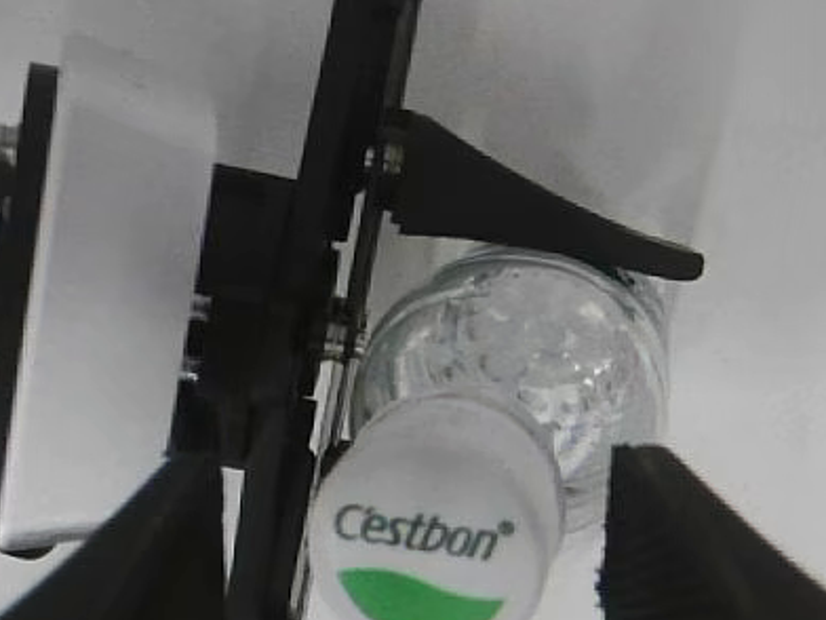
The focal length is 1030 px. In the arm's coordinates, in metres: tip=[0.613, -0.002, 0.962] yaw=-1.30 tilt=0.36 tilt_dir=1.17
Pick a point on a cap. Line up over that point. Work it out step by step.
Cap: at (437, 553)
Going straight down, the gripper lands at: (436, 500)
Error right in the image ≈ 0.000 m
Error up in the image ≈ -0.007 m
Image right, in the arm's axes = (cos(yaw), sin(yaw)) = (cos(-1.30), sin(-1.30)) = (0.267, -0.964)
Image up, in the arm's axes = (-sin(yaw), cos(yaw)) = (0.964, 0.267)
Move = error right · image right + error up · image up = 0.000 · (0.267, -0.964) + (-0.007) · (0.964, 0.267) = (-0.007, -0.002) m
Goal = tip + move = (0.613, -0.002) + (-0.007, -0.002) = (0.606, -0.004) m
Distance to move = √((-0.007)² + (-0.002)²) = 0.007 m
Lined up before the move (within 0.02 m)? 0.007 < 0.02, so yes
